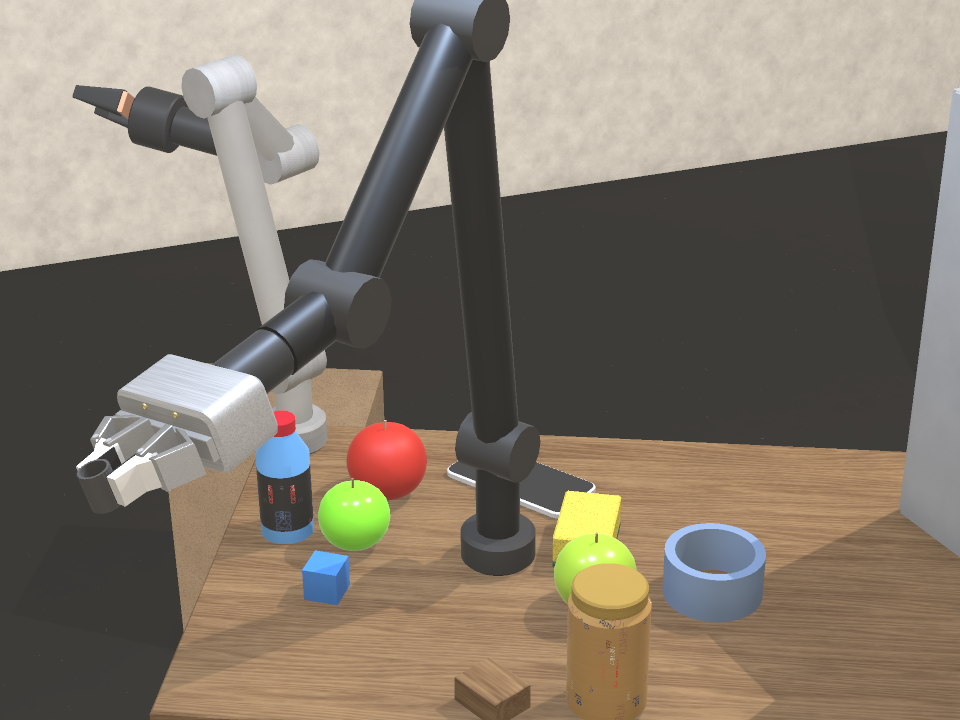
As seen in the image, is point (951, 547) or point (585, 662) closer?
point (585, 662)

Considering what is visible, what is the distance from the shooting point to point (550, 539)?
1749mm

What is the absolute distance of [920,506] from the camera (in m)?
1.755

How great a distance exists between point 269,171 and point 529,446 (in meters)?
0.466

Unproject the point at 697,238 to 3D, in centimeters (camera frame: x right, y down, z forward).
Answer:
(59.2, -33.1, 470.9)

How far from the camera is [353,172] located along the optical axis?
15.676ft

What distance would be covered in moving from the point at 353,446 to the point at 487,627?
27.2 cm

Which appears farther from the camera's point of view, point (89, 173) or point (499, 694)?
point (89, 173)

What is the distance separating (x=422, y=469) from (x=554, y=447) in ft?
0.597

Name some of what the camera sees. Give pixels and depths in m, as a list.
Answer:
- bottle (285, 484): 1.712 m

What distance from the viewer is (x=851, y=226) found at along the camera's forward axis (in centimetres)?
477.3

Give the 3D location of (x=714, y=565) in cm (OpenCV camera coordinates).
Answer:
(23.0, 20.2, 169.8)

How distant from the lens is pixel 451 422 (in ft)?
12.603

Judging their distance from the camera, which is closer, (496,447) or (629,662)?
(629,662)

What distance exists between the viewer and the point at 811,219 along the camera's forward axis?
15.806 ft

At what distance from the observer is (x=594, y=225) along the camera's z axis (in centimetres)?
479.1

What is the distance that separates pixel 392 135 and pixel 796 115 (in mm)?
4009

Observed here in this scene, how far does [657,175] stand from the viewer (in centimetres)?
511.0
